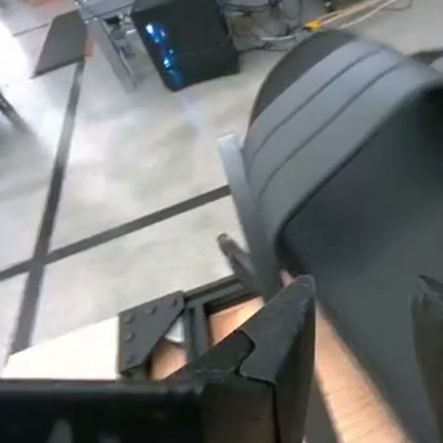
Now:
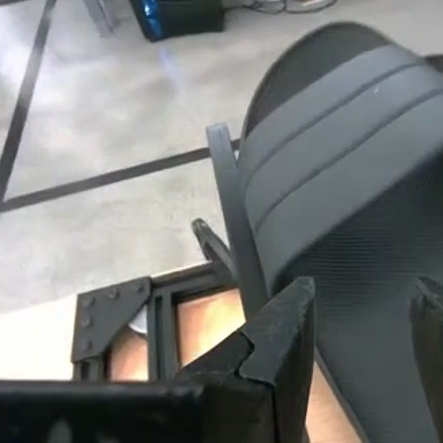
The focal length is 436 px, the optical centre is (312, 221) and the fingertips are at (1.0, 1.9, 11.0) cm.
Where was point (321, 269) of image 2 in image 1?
[319, 241]
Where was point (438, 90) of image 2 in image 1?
[399, 64]
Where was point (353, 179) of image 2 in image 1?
[330, 144]
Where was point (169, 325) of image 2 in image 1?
[203, 333]
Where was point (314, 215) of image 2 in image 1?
[306, 183]
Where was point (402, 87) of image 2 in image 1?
[369, 67]
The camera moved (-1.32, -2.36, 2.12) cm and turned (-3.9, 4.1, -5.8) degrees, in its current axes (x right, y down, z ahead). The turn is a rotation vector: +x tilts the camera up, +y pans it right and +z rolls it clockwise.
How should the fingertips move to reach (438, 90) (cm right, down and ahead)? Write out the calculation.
Same point in image 1: (399, 64)
Lens distortion: small
Corrected for the turn = (399, 64) rotated by (3.9, -4.1, 5.8) degrees = (386, 40)
Parallax in x = 386 - 438 = -52 px
Pixels from centre = 386 - 312 = 74 px
Depth = (focal length × move right - pixels from centre × move ahead) / parallax = (436 × (-1.32) - 74 × 2.12) / (-52) = (-575.52 - 156.88) / (-52) = -732.4 / (-52) = 14.1 cm
Right of the camera = (x - centre x) × depth / focal length = (438 - 312) × 14.1 / 436 = 4.1 cm
Down from the camera = (y - centre y) × depth / focal length = (90 - 221) × 14.1 / 436 = -4.2 cm
From the fingertips = (right, down, depth) - fingertips = (4.1, -4.2, 14.1) - (1.0, 1.9, 11.0) = (3.1, -6.1, 3.1) cm
If I closed now, would that point be between the fingertips? no
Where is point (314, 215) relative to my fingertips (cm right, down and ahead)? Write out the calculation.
Same point in image 1: (306, 183)
Lens distortion: small
Corrected for the turn = (306, 183) rotated by (3.9, -4.1, 5.8) degrees = (280, 151)
Parallax in y = 151 - 215 = -64 px
Pixels from centre = 151 - 221 = -70 px
Depth = (focal length × move down - pixels from centre × move ahead) / parallax = (436 × (-2.36) - (-70) × 2.12) / (-64) = (-1028.96 - (-148.4)) / (-64) = -880.56 / (-64) = 13.8 cm
Right of the camera = (x - centre x) × depth / focal length = (314 - 312) × 13.8 / 436 = 0.1 cm
Down from the camera = (y - centre y) × depth / focal length = (215 - 221) × 13.8 / 436 = -0.2 cm
From the fingertips = (right, down, depth) - fingertips = (0.1, -0.2, 13.8) - (1.0, 1.9, 11.0) = (-0.9, -2.1, 2.8) cm
If I closed now, would that point be between the fingertips? no
